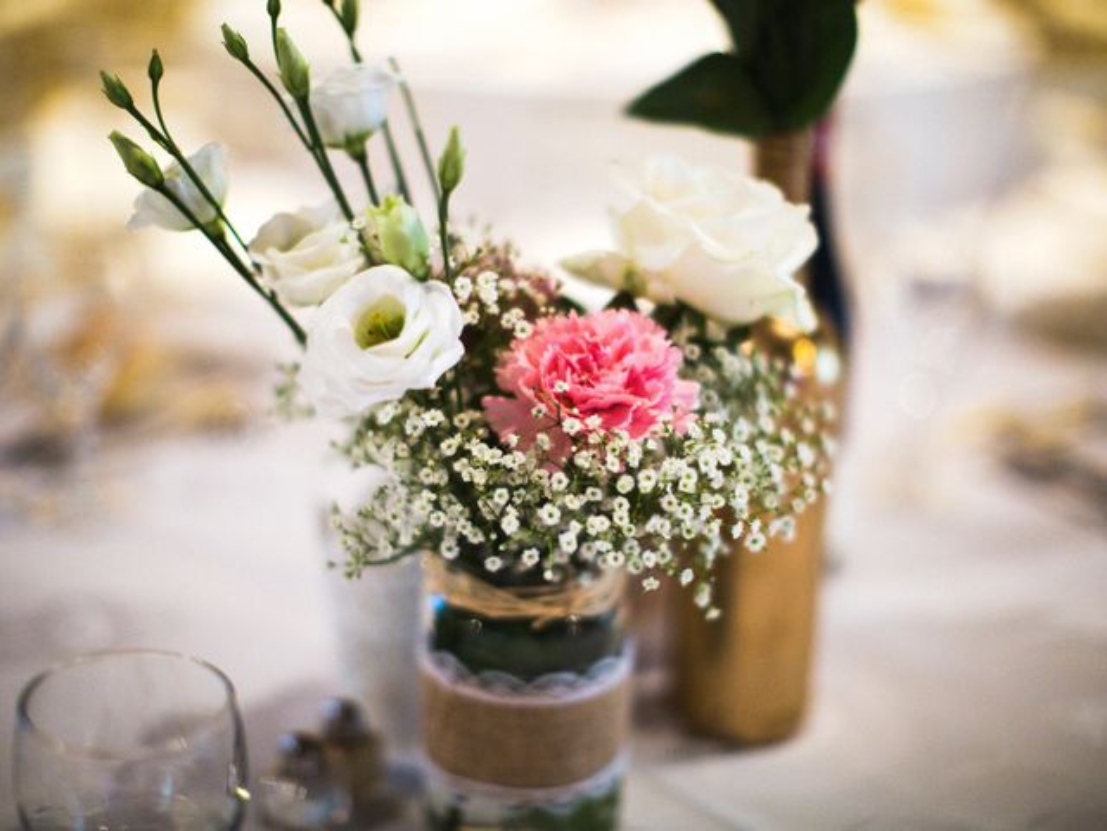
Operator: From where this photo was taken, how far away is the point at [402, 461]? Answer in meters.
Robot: 0.571 meters.
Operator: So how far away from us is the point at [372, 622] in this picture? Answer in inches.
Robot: 27.3 inches.
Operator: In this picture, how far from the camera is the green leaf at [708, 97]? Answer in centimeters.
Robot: 66.8 centimeters.
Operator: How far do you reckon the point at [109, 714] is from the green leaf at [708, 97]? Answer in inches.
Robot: 13.2 inches.
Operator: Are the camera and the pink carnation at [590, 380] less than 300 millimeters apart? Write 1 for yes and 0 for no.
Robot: 0
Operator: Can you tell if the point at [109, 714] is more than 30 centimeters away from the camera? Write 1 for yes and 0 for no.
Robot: 1
